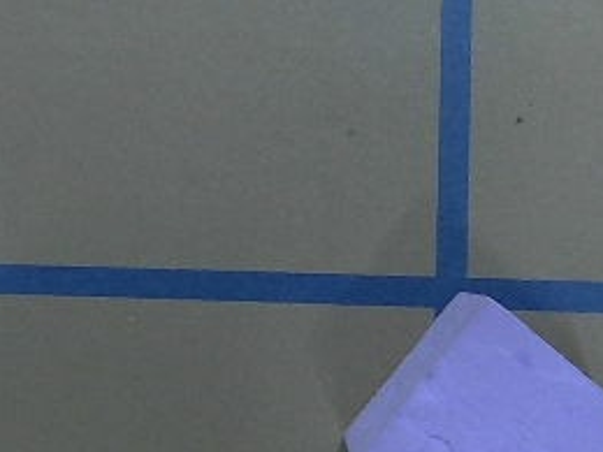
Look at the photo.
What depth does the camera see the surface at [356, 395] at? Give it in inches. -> 14.0 in
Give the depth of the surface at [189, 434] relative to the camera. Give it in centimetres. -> 35.4 cm
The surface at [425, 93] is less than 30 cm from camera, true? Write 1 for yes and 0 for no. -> 0
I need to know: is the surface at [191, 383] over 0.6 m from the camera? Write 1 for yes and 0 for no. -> 0
